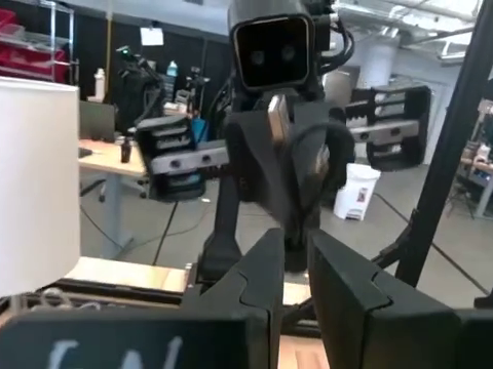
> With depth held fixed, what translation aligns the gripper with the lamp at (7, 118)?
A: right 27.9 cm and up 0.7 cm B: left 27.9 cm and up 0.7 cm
B
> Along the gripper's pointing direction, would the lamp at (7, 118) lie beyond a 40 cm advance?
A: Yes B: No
B
